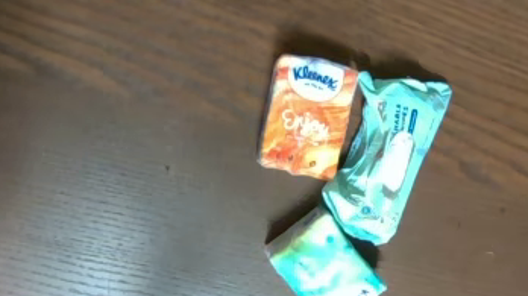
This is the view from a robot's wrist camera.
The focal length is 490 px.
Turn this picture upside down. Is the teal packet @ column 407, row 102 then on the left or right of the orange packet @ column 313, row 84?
Left.

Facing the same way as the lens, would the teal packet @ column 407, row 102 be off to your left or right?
Right.

